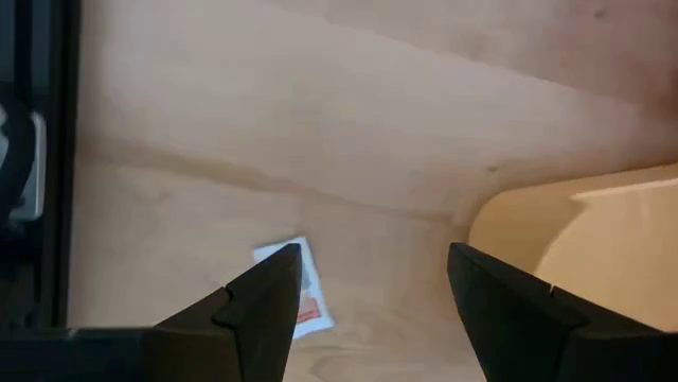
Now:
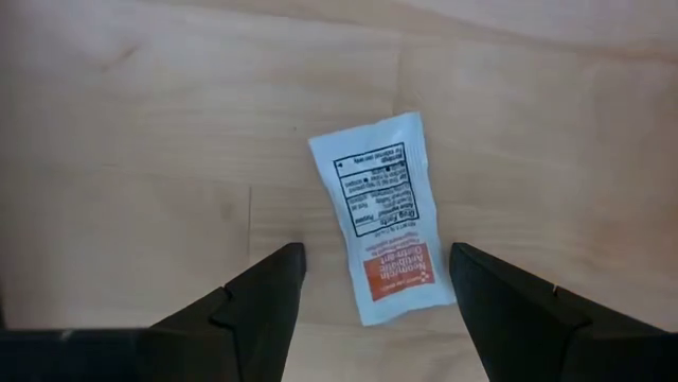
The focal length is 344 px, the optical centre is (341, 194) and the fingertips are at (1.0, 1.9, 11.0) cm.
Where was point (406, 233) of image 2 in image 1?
[305, 292]
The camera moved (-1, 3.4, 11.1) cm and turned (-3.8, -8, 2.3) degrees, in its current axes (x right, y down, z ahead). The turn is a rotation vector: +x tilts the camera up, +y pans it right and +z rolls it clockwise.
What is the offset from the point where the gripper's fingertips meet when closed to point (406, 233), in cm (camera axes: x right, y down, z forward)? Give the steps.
Same point in image 1: (305, 292)
Lens distortion: small
Without the rotation = (305, 292) rotated by (3.8, 8, -2.3) degrees = (357, 268)
Disparity in x = 357 − 406 = -49 px
Pixels from centre = 357 − 341 = 16 px
Depth = (focal length × move right − pixels from centre × move ahead) / disparity = (344 × (-1) − 16 × 11.1) / (-49) = (-344 − 177.6) / (-49) = -521.6 / (-49) = 10.6 cm
Right of the camera = (x − centre x) × depth / focal length = (406 − 341) × 10.6 / 344 = 2.0 cm
Down from the camera = (y − centre y) × depth / focal length = (233 − 194) × 10.6 / 344 = 1.2 cm
From the fingertips = (right, down, depth) − fingertips = (2.0, 1.2, 10.6) − (1.0, 1.9, 11.0) = (1.0, -0.7, -0.4) cm
Would the fingertips close on that exact spot? yes
